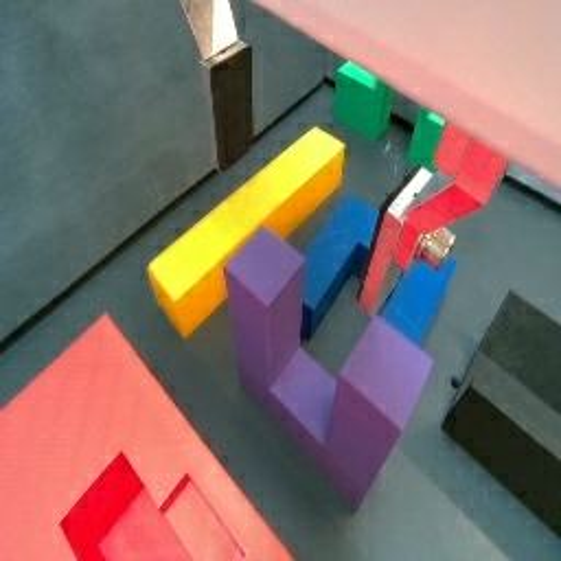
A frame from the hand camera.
direct distance the spot at 187,524–the spot at 33,25 (millimetres) = 305
depth of the spot at 296,362 (millimetres) = 220
the spot at 226,358 distance from viewpoint (millimetres) = 262
estimated depth of the spot at 33,25 (millimetres) = 273
the spot at 20,483 z-depth (millimetres) = 167
far object the spot at 448,353 vs the spot at 187,524 = spot at 448,353
range to the spot at 18,71 (millimetres) = 267
